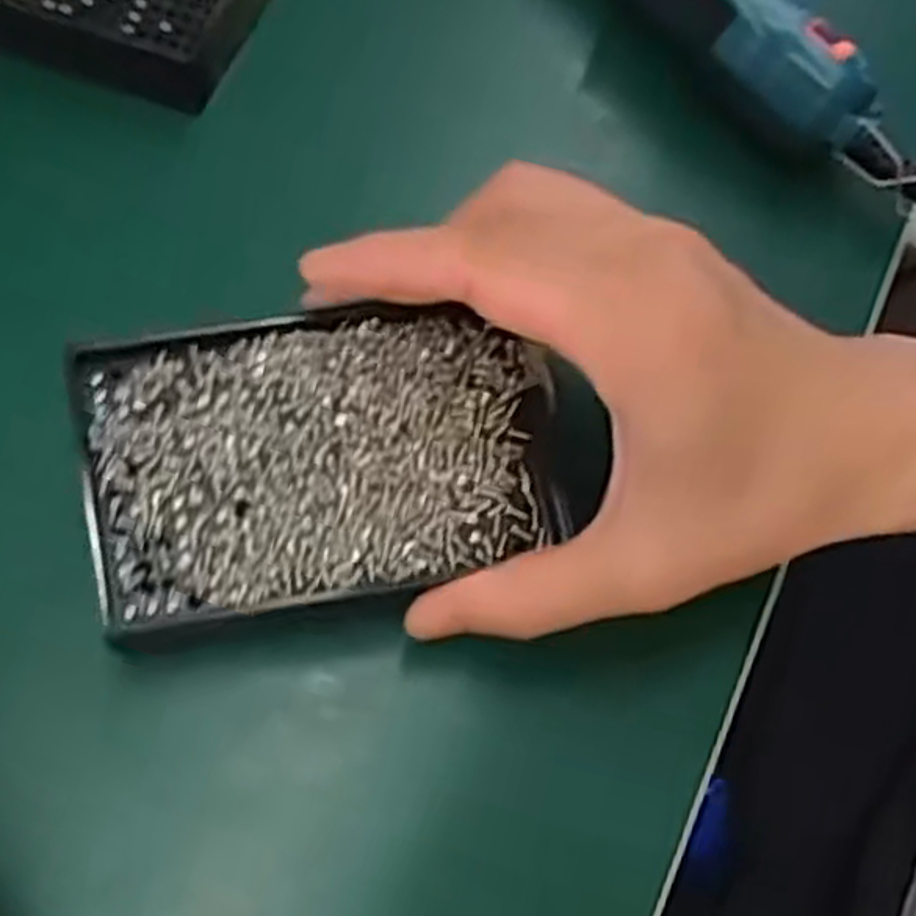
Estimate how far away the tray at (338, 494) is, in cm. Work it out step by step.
Endpoints: (85, 502), (602, 418)
Physical span ≈ 15.3 cm
Span in the image = √((602 - 85)² + (502 - 418)²) = 524 px
Focal length ≈ 1050 px
Distance = focal length · physical span / span in the image = 1050 · 15.3 / 524 = 30.7 cm
